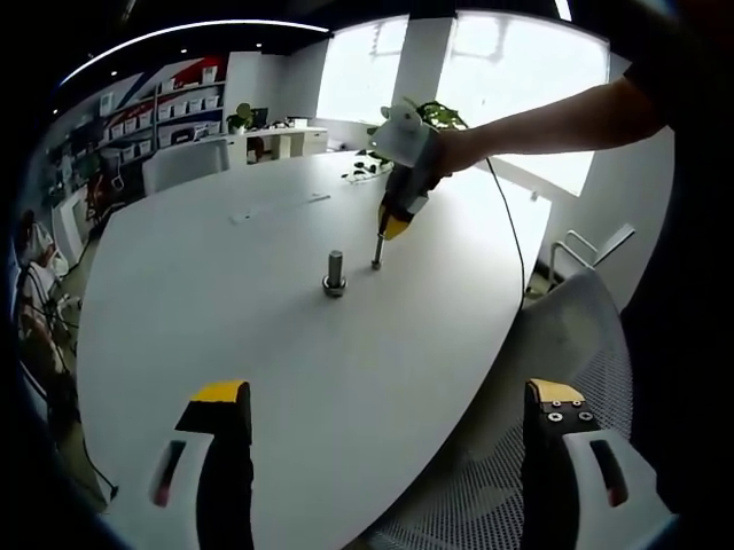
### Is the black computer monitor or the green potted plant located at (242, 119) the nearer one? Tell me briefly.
The green potted plant is nearer.

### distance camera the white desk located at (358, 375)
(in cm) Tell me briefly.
Its depth is about 25.6cm.

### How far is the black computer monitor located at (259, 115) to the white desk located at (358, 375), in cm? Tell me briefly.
My estimate is 411.7cm.

